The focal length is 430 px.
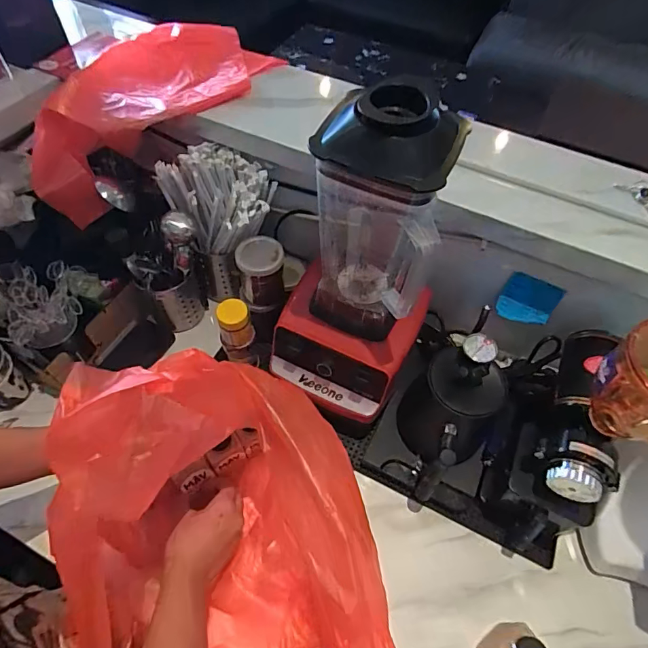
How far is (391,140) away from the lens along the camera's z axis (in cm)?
38.0

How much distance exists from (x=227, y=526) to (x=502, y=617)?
376 mm

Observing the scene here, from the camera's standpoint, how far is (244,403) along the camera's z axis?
0.442 meters

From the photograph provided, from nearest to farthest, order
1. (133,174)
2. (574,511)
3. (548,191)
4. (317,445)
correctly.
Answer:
(317,445) < (574,511) < (548,191) < (133,174)

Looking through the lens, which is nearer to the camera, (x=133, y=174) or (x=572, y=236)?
(x=572, y=236)

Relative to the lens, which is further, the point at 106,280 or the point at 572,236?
the point at 106,280

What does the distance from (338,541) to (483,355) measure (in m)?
0.283

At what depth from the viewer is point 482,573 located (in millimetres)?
594

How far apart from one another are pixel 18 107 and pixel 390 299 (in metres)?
0.631

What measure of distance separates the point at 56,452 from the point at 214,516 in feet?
0.884

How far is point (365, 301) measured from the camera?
57.8cm

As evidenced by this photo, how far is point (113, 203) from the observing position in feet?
2.094

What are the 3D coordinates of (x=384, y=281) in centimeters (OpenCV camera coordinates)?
(8.1, -5.7, 58.4)

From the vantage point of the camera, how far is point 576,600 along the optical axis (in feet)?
1.892

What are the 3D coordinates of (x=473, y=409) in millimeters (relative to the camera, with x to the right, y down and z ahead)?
(184, 105, 533)

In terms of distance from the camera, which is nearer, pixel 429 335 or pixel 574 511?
pixel 574 511

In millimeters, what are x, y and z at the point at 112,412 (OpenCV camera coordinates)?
(-161, 67, 329)

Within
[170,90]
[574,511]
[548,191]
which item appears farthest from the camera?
[170,90]

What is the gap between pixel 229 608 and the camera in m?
0.554

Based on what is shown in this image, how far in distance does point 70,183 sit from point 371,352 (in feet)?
1.603

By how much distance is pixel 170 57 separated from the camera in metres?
0.695

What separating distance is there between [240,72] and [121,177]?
26.7 centimetres

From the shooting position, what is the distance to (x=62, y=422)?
30.5cm
